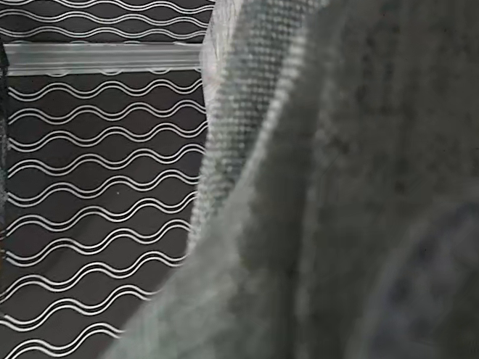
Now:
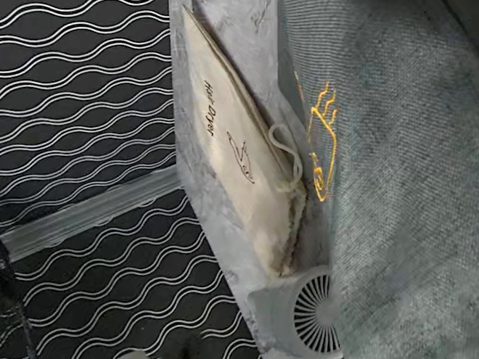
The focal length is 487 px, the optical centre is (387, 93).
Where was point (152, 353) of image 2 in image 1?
[118, 221]
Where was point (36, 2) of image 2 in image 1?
out of view
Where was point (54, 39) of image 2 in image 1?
out of view
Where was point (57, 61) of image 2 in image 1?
out of view
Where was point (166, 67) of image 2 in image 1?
out of view
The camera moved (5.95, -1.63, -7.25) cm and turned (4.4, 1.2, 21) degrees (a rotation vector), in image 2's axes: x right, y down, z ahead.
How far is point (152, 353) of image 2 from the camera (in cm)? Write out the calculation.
In image 1: (118, 221)
Lens distortion: small, but non-square pixels can throw off triangulation
Depth: about 82.6 cm
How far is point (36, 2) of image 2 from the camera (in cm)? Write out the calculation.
In image 1: out of view, so can't triangulate
Depth: about 58.0 cm
